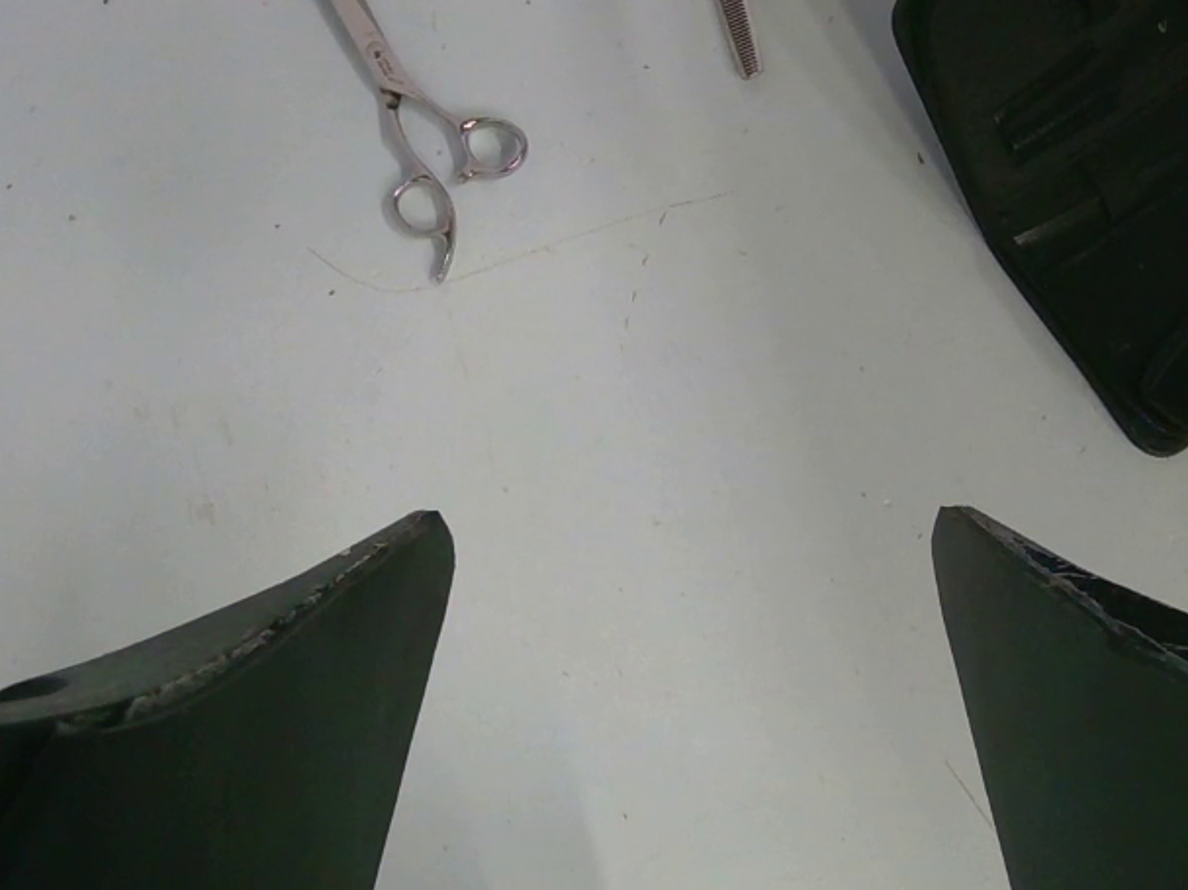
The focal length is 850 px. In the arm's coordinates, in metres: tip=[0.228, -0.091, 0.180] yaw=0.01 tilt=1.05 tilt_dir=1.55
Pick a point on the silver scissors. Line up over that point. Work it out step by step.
Silver scissors: pixel (390, 77)
Where the gripper would land: (672, 553)
Offset right in the picture ≈ -0.114 m
Offset up in the picture ≈ 0.188 m
Picture right, in the arm's axes = (cos(yaw), sin(yaw)) = (cos(0.01), sin(0.01)) = (1.000, 0.010)
Picture up, in the arm's axes = (-sin(yaw), cos(yaw)) = (-0.010, 1.000)
Move = offset right × picture right + offset up × picture up = -0.114 × (1.000, 0.010) + 0.188 × (-0.010, 1.000) = (-0.116, 0.187) m
New position = tip + move = (0.228, -0.091) + (-0.116, 0.187) = (0.112, 0.096) m
Distance to move = √((-0.116)² + 0.187²) = 0.220 m
Lined up already (within 0.02 m)? 0.220 ≥ 0.02, so no
